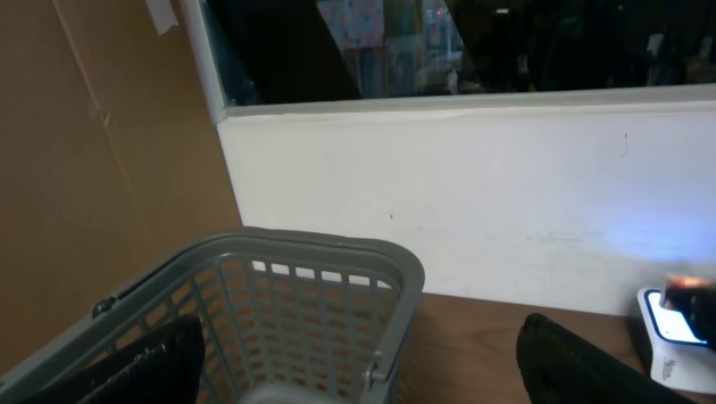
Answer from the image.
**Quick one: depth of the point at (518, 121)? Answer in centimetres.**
Approximately 55.4 centimetres.

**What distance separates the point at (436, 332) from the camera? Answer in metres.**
Approximately 0.634 metres.

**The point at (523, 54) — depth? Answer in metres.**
Approximately 0.575 metres.

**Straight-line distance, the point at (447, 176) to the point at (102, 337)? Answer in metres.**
Approximately 0.507 metres.

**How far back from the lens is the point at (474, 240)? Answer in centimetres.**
Approximately 65.3 centimetres.

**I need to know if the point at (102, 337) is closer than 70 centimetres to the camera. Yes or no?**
Yes.

